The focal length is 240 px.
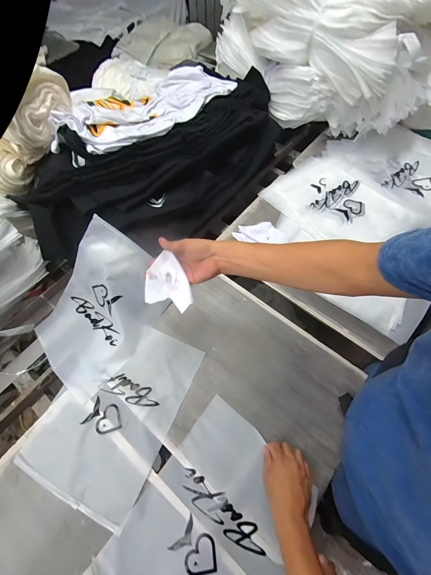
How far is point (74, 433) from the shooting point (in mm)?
531

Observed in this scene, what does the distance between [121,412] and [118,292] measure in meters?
0.273

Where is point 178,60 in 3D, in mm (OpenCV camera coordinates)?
(-204, -1251, 1346)

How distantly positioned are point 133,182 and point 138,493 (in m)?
0.674

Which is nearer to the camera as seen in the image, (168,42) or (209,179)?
(209,179)

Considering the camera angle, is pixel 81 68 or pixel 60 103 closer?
pixel 60 103

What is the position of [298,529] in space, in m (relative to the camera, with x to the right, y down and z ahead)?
(0.129, 0.378, 0.381)

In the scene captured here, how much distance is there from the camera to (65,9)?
1528mm

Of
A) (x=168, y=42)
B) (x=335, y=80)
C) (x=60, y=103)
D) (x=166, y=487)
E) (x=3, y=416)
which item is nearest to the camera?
(x=166, y=487)

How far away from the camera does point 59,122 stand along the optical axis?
1.928 feet

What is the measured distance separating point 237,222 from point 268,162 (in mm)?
282

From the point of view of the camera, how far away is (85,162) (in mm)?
602

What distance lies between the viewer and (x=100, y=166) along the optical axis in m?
0.581

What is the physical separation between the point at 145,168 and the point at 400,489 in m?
0.715

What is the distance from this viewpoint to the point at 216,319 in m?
0.642

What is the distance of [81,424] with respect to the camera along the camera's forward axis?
0.539 meters

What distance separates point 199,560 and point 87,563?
207 mm

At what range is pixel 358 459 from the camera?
380mm

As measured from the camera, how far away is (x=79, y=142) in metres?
0.579

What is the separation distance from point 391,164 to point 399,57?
0.282 metres

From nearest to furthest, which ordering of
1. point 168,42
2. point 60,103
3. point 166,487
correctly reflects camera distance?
point 166,487
point 60,103
point 168,42

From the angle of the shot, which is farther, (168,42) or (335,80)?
(168,42)

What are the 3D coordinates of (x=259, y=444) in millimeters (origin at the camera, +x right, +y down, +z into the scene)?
(94, 332, 518)
